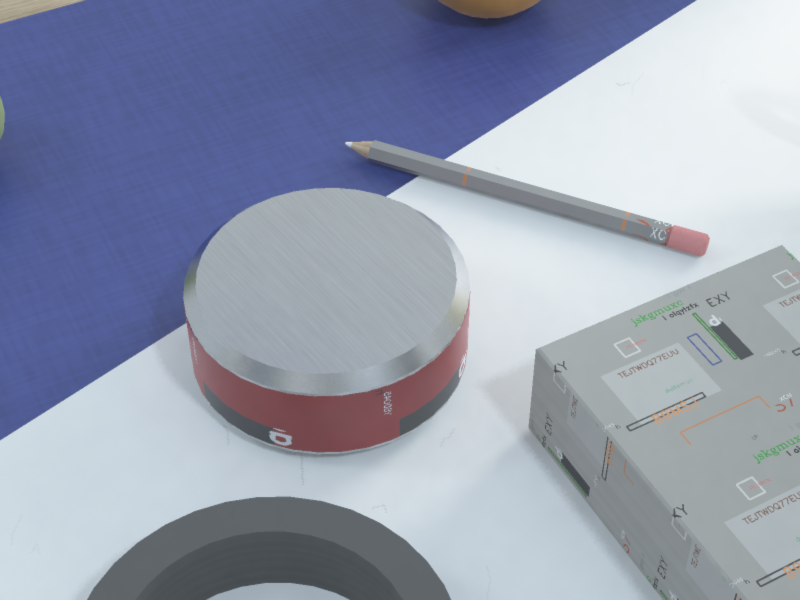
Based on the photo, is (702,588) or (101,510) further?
(101,510)

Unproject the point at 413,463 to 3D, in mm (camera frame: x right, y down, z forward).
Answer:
(4, 48, 458)

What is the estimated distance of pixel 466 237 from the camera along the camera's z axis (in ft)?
1.718

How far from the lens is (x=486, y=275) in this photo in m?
0.511

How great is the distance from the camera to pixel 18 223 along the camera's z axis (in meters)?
0.529

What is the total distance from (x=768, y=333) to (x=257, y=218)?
15.6 centimetres

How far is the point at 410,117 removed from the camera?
0.568m

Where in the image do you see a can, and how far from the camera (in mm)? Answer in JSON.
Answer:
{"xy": [328, 320], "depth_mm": 449}

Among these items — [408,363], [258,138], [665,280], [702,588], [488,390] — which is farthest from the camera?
[258,138]

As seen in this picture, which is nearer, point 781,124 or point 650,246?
point 650,246

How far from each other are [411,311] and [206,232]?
0.104 m

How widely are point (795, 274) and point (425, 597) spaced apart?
151mm

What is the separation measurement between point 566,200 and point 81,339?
166 millimetres

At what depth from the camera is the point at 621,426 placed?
0.420 metres

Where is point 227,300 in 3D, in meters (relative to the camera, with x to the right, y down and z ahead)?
(-0.050, 0.000, 0.455)

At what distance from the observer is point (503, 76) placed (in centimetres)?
58.4

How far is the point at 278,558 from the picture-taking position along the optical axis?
42.1 centimetres

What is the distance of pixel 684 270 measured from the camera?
513 mm
